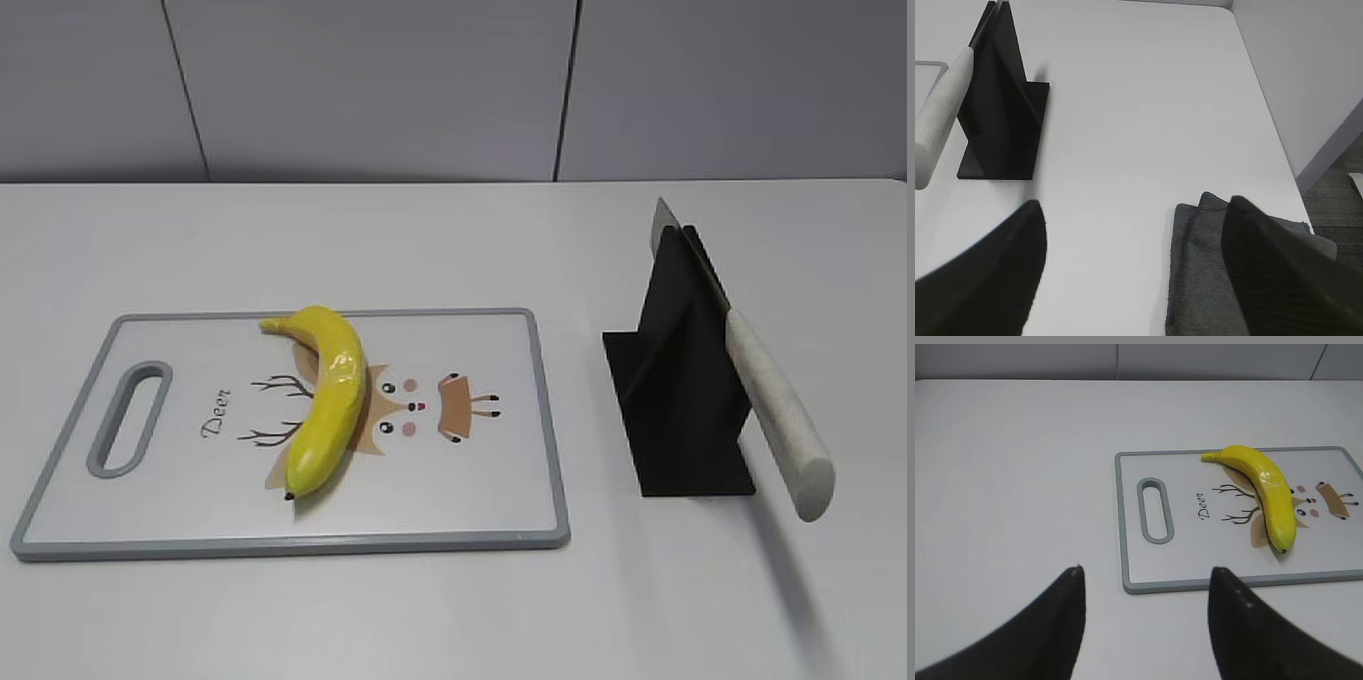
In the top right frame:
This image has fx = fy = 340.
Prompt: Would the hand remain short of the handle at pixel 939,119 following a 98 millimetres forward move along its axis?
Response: Yes.

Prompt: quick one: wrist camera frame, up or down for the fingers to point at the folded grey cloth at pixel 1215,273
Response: Down.

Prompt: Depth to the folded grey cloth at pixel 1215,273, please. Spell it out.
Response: Three hundred twenty-three millimetres.

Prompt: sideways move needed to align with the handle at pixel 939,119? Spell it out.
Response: One hundred thirty-two millimetres left.

